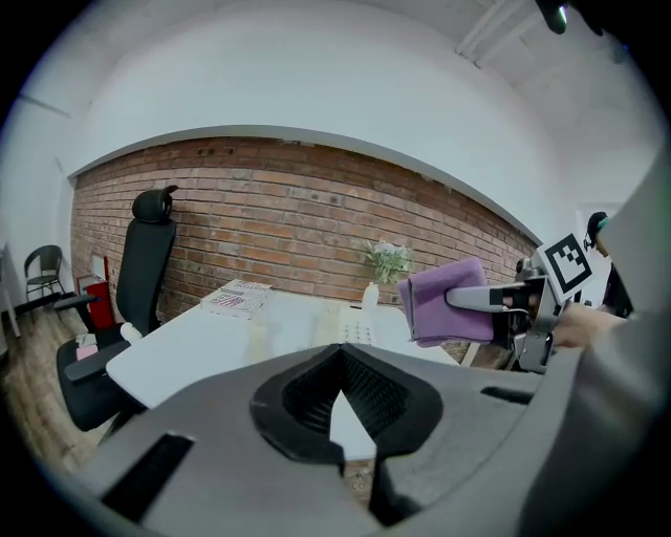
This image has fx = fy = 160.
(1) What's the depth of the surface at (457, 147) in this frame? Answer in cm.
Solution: That's 54.2 cm.
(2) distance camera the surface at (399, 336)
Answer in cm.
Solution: It's 49.2 cm away.
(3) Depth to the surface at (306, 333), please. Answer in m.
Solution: 0.428 m or so.
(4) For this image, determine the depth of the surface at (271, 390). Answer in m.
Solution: Estimated at 0.048 m.
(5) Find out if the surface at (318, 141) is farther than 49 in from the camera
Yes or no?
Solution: no
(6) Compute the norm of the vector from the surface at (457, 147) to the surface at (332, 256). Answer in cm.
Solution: I'd say 82.1 cm.
